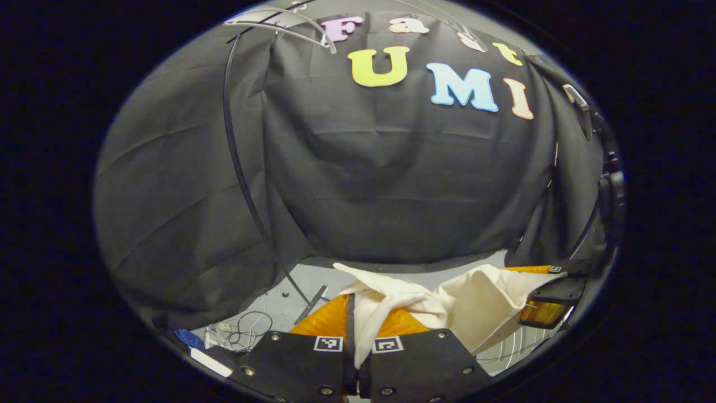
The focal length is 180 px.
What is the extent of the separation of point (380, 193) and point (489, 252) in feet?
2.398

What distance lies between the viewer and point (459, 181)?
664 millimetres

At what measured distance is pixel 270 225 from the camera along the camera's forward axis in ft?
2.828

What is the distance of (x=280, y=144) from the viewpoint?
30.92 inches

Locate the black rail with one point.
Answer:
(232, 145)

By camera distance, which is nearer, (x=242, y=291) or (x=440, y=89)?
(x=440, y=89)

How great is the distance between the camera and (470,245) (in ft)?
2.493

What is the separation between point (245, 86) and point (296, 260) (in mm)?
1201

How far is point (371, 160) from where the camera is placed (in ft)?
2.378

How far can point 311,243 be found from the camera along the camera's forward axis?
0.991 metres

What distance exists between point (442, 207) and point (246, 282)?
1080 mm

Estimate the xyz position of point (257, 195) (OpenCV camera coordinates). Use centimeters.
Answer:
(-50.5, -5.4, 79.8)

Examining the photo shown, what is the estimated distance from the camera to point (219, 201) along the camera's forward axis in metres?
0.624

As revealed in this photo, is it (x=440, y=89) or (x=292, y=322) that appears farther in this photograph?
(x=292, y=322)

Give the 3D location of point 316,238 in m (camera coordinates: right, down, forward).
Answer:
(-0.228, 0.214, 0.954)

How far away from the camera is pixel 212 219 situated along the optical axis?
1.955 ft

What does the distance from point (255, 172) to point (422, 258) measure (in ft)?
3.233

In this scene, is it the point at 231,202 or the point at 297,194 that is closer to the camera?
the point at 231,202

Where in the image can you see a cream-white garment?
[475,299]
